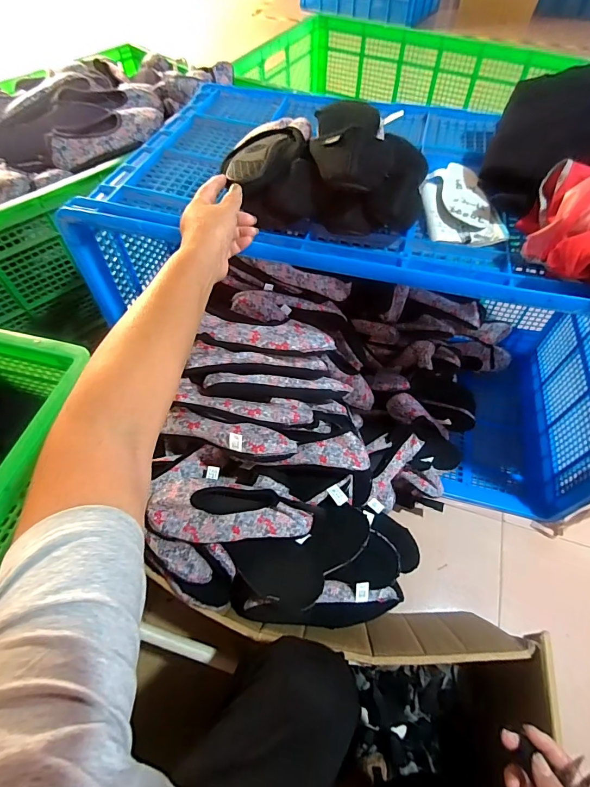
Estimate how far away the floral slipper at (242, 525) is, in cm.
61.5
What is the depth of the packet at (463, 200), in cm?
60.8
